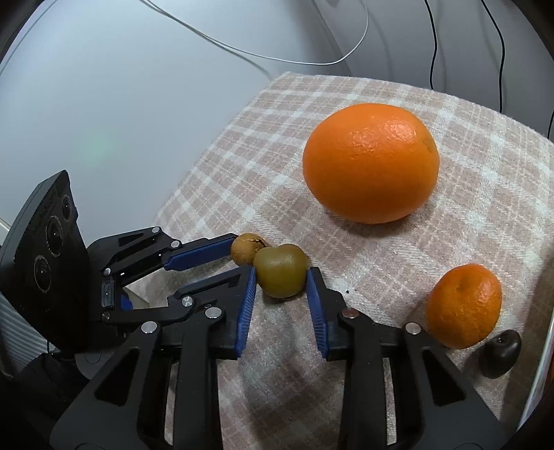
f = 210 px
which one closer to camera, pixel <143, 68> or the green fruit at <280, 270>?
the green fruit at <280, 270>
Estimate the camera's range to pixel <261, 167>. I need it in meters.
0.199 meters
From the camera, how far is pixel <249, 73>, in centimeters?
27.3 centimeters
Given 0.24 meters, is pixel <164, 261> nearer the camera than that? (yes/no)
yes
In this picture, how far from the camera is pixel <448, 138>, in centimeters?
10.8 centimeters
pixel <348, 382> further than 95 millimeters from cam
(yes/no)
no
